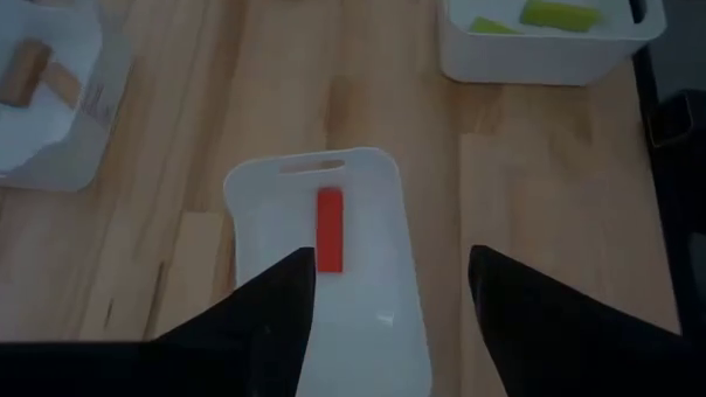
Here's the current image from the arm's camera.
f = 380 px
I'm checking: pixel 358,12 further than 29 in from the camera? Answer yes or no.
No.
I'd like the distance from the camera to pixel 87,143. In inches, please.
Approx. 15 in.
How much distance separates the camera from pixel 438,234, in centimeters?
Approx. 37 cm.
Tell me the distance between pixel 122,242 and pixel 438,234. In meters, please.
Approx. 0.31 m.
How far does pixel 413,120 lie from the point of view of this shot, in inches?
Approx. 16 in.
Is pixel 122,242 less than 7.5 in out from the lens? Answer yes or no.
No.
